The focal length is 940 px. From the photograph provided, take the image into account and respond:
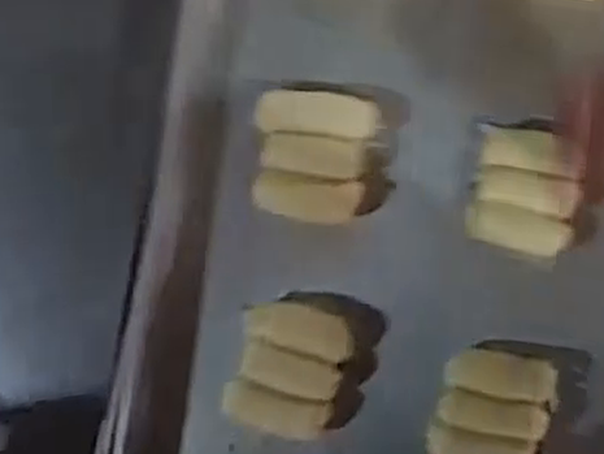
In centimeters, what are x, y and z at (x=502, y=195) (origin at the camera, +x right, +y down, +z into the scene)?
(12.5, -1.9, 57.8)

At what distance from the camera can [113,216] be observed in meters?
0.713

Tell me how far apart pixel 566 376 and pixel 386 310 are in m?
0.127

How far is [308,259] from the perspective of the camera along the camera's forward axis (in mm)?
619

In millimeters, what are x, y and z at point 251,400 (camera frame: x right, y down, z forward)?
(-31, 109, 614)

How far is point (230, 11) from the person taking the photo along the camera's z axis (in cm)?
61.9

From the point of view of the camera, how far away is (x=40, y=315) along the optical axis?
0.712m

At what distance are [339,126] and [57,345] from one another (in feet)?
0.884

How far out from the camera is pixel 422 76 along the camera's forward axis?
601 millimetres

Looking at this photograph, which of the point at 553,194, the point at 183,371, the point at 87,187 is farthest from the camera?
the point at 87,187

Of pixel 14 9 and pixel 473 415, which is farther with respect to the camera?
pixel 14 9

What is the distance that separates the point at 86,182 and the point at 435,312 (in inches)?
10.79

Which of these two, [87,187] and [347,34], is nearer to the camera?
[347,34]

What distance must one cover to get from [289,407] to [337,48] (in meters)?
0.232

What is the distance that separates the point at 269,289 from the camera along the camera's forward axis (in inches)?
24.40

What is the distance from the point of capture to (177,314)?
63.4cm

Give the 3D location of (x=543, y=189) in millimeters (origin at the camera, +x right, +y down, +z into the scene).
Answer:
(152, -23, 580)

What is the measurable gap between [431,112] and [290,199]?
107 mm

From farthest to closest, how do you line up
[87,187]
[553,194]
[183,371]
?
[87,187], [183,371], [553,194]

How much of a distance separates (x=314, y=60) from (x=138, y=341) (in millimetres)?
215

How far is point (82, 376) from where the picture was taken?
0.714 m

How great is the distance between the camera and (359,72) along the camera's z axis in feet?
1.999

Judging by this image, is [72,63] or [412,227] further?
[72,63]
